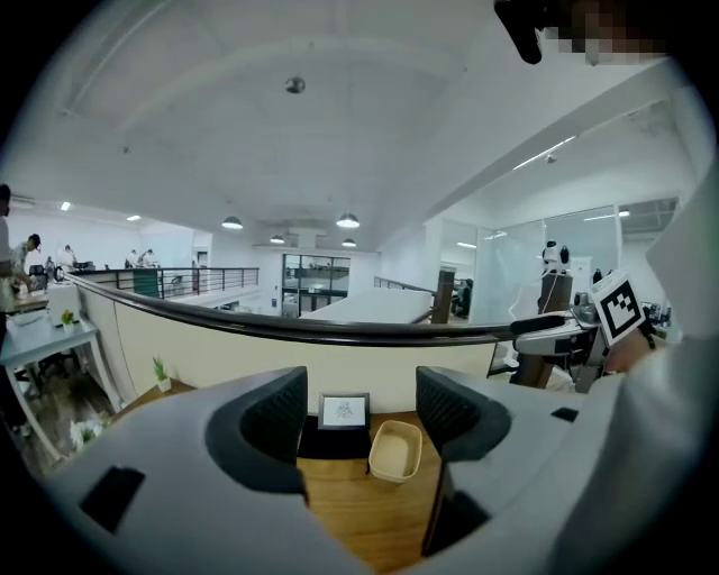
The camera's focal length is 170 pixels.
Question: how far between the surface at (297, 407) and the surface at (344, 329)
No need to be exact. Reply in plain English.
Answer: The real-world distance between the surface at (297, 407) and the surface at (344, 329) is approximately 431 mm.

Question: Find the depth of the surface at (296, 195). No need to be exact. Reply in plain English.
Answer: Relative to the camera, the surface at (296, 195) sits at a depth of 3966 mm.

Question: By how much does the camera's distance to the surface at (344, 329) exceed its distance to the surface at (297, 407)? No need to be exact. Reply in plain English.
Answer: The surface at (344, 329) is more remote from the camera than the surface at (297, 407) by 426 mm.

Question: camera to the surface at (435, 313) distance pls
No need to be exact. Reply in plain English.
Answer: The surface at (435, 313) is at a depth of 2066 mm.

